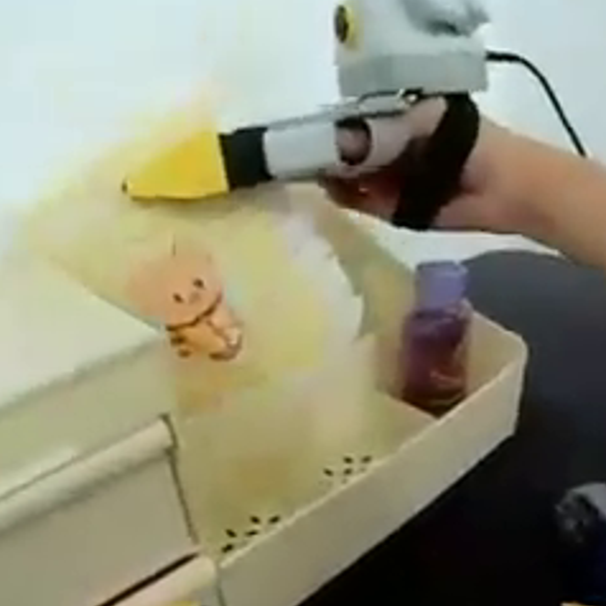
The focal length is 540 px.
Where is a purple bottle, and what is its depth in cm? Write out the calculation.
Pixel: (441, 319)
Edges: (403, 336), (467, 339)
Apparent size = √((467 - 403)² + (339 - 336)²) = 64 px
Physical size ≈ 3.5 cm
Depth = focal length × physical size / apparent size = 540 × 3.5 / 64 = 29.5 cm
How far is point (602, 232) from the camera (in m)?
0.252
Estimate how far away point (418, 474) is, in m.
0.262
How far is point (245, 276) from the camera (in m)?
0.273
